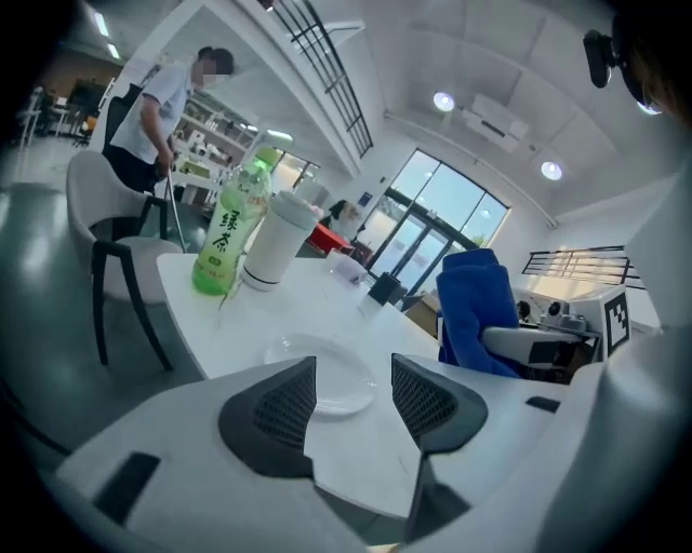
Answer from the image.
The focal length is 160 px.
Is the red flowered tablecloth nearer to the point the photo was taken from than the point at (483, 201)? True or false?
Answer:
I don't see the red flowered tablecloth anywhere in the frame.
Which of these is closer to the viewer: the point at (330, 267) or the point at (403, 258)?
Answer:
It looks like the point at (330, 267) is nearer.
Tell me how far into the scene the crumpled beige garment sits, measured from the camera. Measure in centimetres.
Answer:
There isn't a crumpled beige garment in this view.
